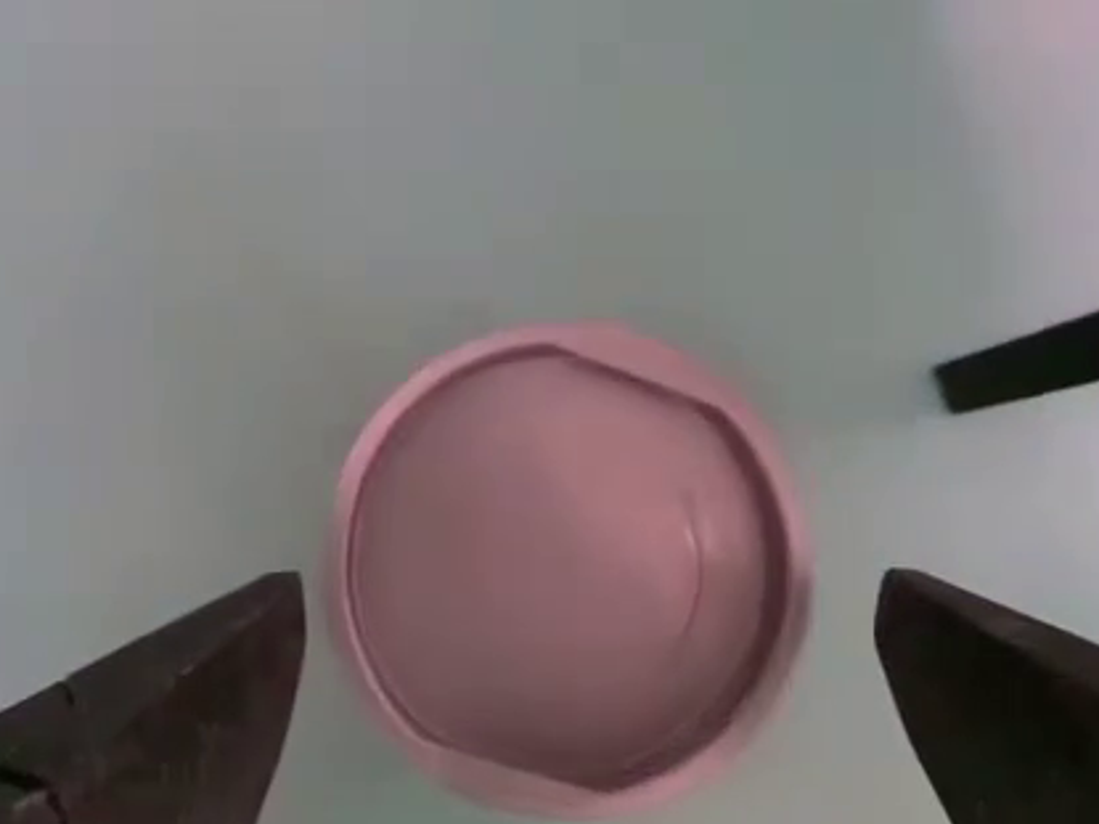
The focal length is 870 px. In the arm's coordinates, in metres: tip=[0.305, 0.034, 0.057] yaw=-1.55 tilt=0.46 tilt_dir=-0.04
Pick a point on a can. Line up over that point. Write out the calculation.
Can: at (568, 563)
Spot straight below the gripper: (605, 617)
Offset right in the picture ≈ -0.006 m
Offset up in the picture ≈ 0.007 m
Picture right, in the arm's axes = (cos(yaw), sin(yaw)) = (cos(-1.55), sin(-1.55)) = (0.021, -1.000)
Picture up, in the arm's axes = (-sin(yaw), cos(yaw)) = (1.000, 0.021)
Move = offset right × picture right + offset up × picture up = -0.006 × (0.021, -1.000) + 0.007 × (1.000, 0.021) = (0.007, 0.006) m
Goal = tip + move = (0.305, 0.034) + (0.007, 0.006) = (0.312, 0.040) m
Distance to move = √(0.007² + 0.006²) = 0.009 m
Lined up before the move (within 0.02 m)? 0.009 < 0.02, so yes
